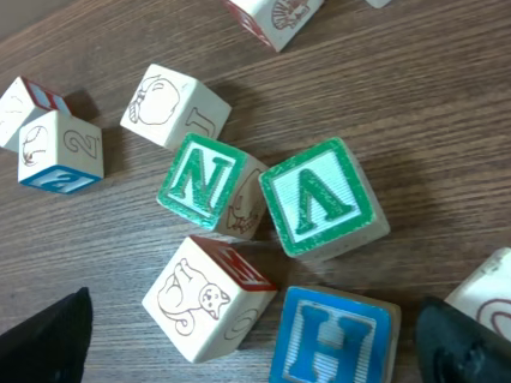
Would getting the cat cube at (175, 107) to the blue-sided cube at (341, 327) involve moving it closer to the camera or farther from the camera?
A: closer
B: farther
A: closer
Which way across the photo must the cat cube at (175, 107) be dragged so that it reaches the blue-sided cube at (341, 327)? Choose right or left.
A: left
B: right
B: right
From what you can see, is the cat cube at (175, 107) too wide to fit between fingers opened to 2 centimetres?
A: No
B: Yes
B: Yes
Which direction on screen, down or up, brings the cat cube at (175, 107) to the blue-sided cube at (341, 327)?
A: down
B: up
A: down
